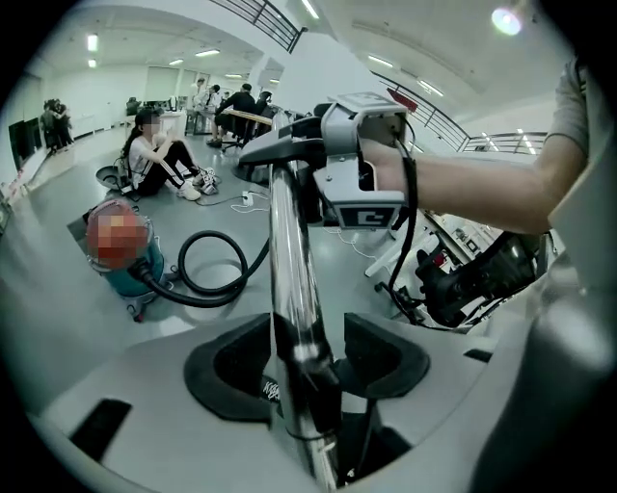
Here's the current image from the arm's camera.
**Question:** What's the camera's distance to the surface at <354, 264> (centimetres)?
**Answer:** 141.0 centimetres or so.

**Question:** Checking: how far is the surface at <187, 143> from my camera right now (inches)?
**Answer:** I'd say 39.7 inches.

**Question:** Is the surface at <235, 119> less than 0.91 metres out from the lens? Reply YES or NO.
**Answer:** NO

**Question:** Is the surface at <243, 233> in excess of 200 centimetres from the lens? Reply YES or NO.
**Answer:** NO

